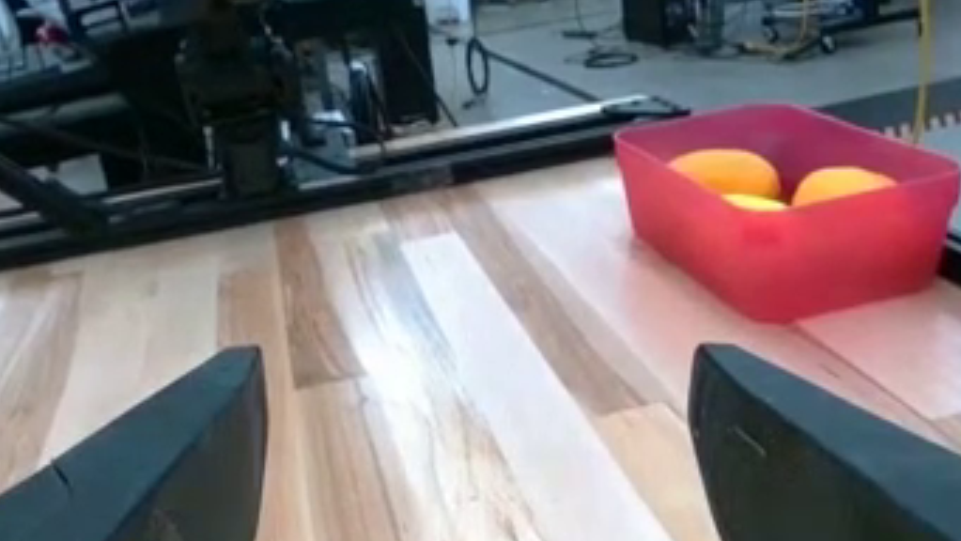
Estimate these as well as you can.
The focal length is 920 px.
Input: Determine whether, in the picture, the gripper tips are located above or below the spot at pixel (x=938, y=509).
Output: Above.
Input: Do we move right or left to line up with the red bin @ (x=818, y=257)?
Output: Right.
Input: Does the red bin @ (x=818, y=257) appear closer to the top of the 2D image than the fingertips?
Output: Yes.
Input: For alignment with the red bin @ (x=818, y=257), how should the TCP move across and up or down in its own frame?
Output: 20.3 cm to the right; 11.6 cm down.
